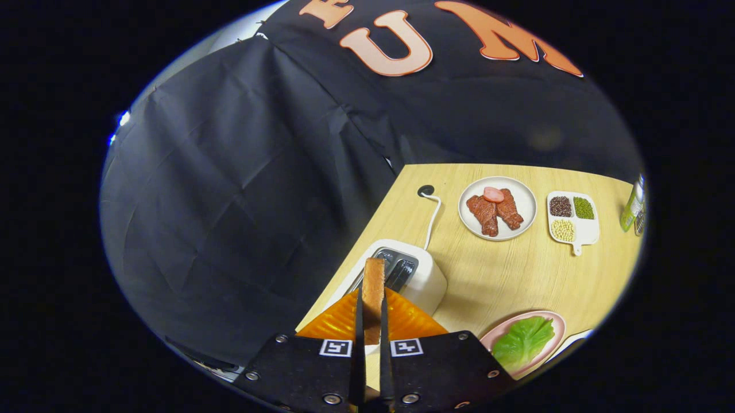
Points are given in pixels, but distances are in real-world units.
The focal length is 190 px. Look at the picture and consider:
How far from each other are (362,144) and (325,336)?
0.96 meters

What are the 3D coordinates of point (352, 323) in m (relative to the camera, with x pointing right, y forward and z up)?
(-0.012, 0.090, -0.072)

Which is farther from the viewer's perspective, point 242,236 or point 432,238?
point 242,236

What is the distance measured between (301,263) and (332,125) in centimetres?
77.5

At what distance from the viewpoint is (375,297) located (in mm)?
128

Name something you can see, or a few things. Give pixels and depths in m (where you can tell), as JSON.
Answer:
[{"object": "pink plate", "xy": [554, 321]}, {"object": "white toaster", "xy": [422, 281], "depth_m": 0.231}, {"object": "worktop", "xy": [517, 269], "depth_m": 0.289}]

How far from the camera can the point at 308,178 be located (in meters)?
0.81

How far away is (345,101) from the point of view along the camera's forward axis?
0.75m

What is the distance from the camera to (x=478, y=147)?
0.60 metres

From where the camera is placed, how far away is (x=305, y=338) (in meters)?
0.07

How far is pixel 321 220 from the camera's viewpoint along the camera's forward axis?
892 mm

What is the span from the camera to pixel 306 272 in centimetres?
84.8

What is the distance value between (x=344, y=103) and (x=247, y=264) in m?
0.94

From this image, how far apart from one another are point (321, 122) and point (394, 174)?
510 millimetres

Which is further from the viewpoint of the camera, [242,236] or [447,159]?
[447,159]

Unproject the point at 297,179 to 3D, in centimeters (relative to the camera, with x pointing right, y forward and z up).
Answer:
(-33.7, 76.9, 17.6)

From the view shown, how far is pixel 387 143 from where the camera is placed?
89.8 cm

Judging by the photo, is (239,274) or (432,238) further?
(239,274)
